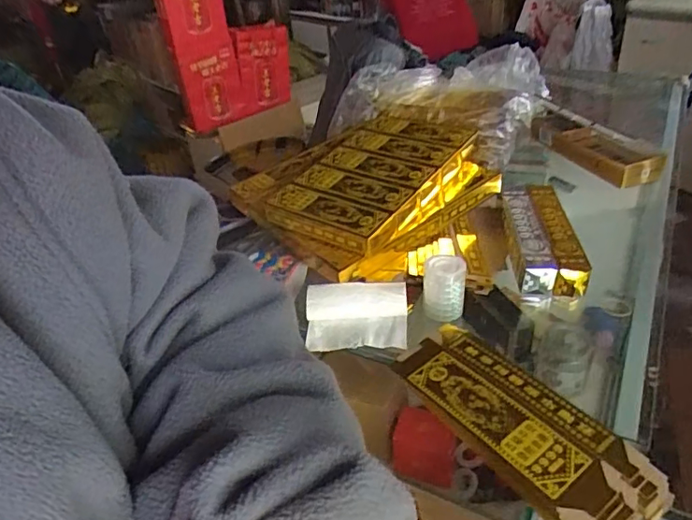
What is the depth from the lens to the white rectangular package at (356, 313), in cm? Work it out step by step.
Edges: (305, 316), (407, 313)
Physical size across the view ≈ 12.7 cm
Size in the image = sqrt((407 - 305)^2 + (316 - 313)^2) = 102 px
Focal length ≈ 530 px
Distance = focal length * physical size / size in the image = 530 * 12.7 / 102 = 66.0 cm
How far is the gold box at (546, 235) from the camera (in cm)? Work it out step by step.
Edges: (533, 185), (562, 296)
Physical size across the view ≈ 16.5 cm
Size in the image = sqrt((562 - 533)^2 + (296 - 185)^2) = 115 px
Distance = focal length * physical size / size in the image = 530 * 16.5 / 115 = 76.0 cm
